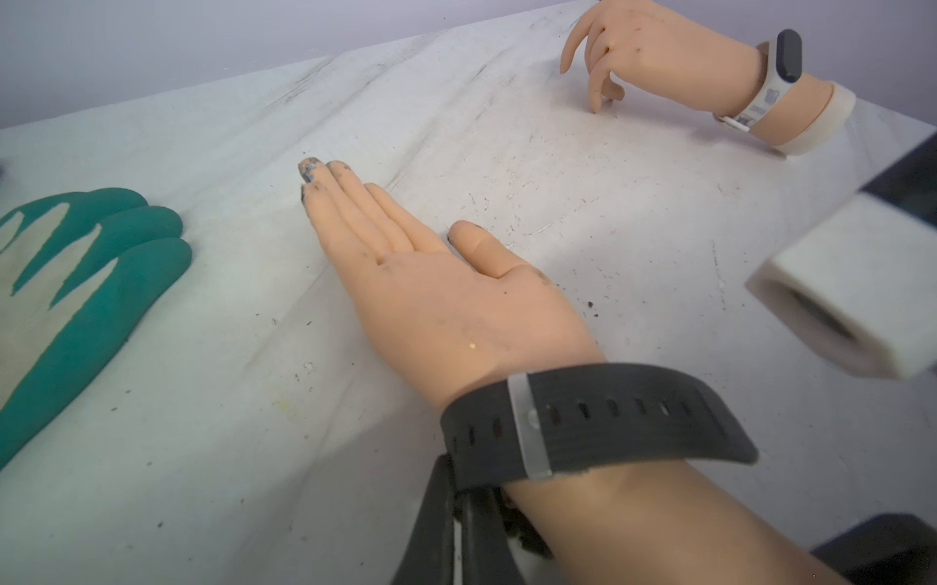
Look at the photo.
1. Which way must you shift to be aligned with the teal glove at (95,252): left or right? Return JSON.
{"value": "left"}
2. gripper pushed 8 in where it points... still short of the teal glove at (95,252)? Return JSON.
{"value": false}
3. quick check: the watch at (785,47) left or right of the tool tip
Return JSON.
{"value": "right"}
